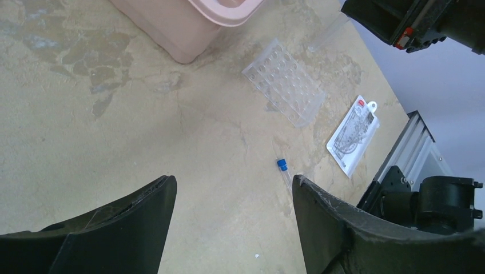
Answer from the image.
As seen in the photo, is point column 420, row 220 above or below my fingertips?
Below

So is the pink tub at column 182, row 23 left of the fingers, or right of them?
left

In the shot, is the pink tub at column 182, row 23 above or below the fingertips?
Above

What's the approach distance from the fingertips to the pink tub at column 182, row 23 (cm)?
17.3

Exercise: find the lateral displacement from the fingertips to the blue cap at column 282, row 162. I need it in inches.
right 2.5

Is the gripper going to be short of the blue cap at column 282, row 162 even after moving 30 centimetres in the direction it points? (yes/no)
No

